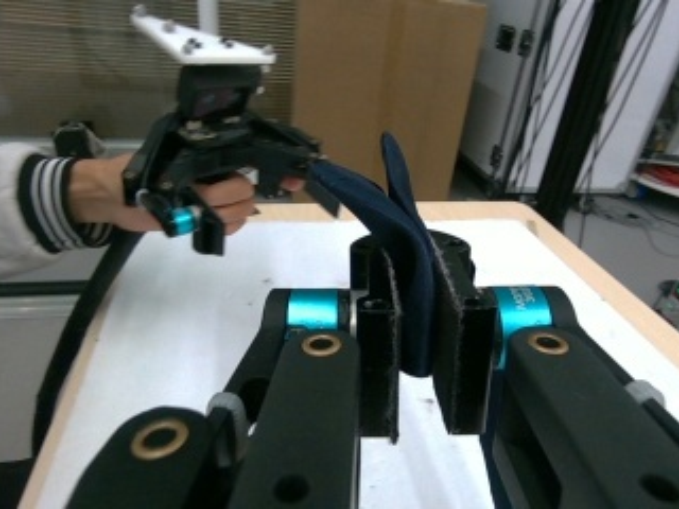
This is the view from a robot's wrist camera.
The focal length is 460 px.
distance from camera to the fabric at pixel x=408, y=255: 3.8 in
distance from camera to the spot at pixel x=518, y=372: 2.5 in
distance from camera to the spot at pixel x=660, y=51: 82.3 in
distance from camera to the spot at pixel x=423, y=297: 3.7 in
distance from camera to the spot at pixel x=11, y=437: 42.9 in
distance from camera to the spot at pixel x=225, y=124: 12.5 in
